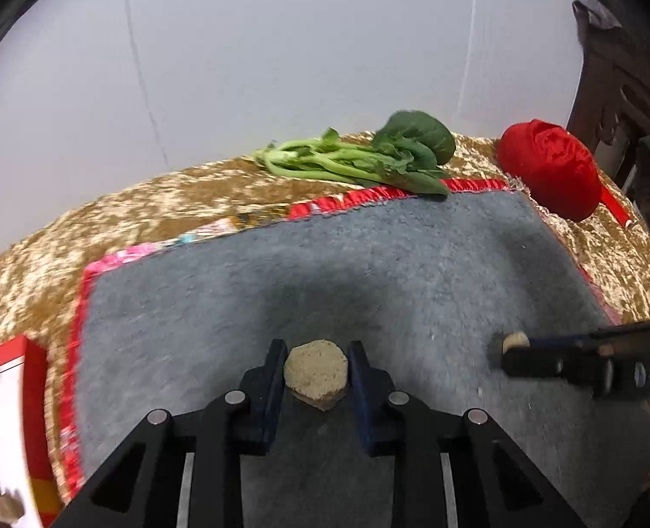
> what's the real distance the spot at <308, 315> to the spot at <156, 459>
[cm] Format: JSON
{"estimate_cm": 11}
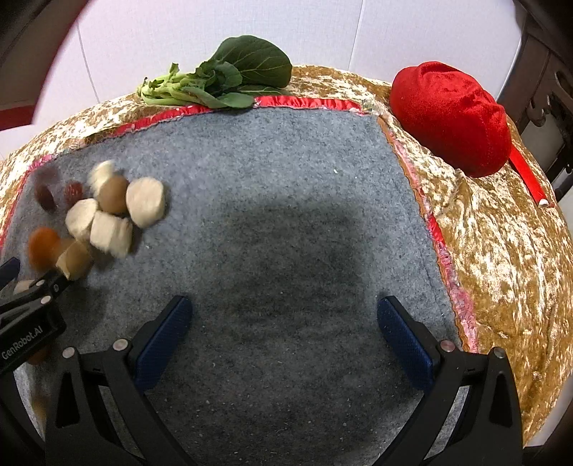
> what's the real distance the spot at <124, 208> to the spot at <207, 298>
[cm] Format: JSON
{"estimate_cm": 8}
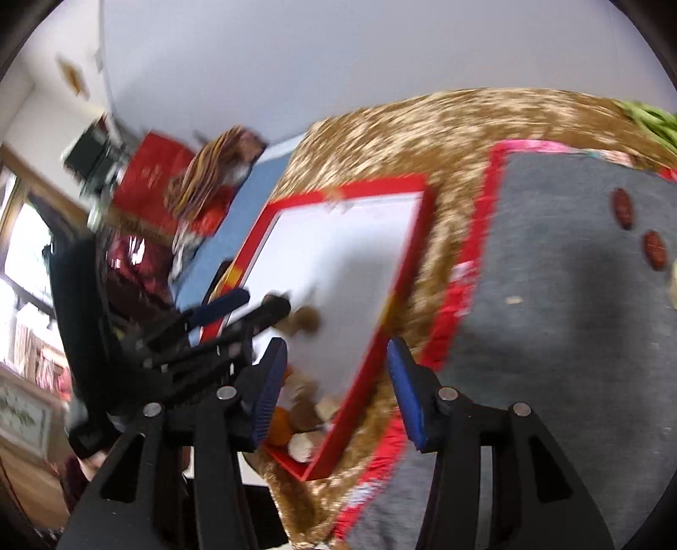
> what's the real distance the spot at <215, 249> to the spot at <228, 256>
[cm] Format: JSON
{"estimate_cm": 10}
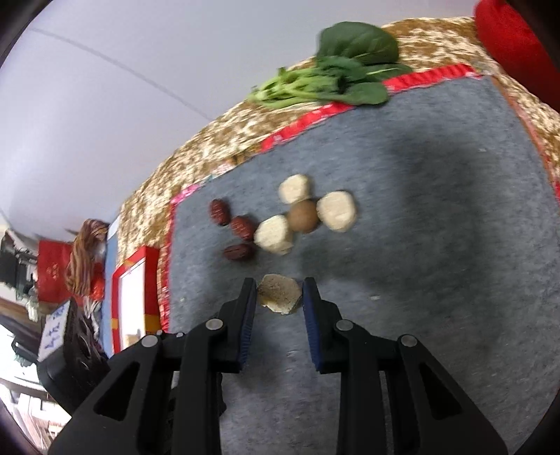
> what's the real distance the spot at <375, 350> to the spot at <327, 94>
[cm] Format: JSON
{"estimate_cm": 19}
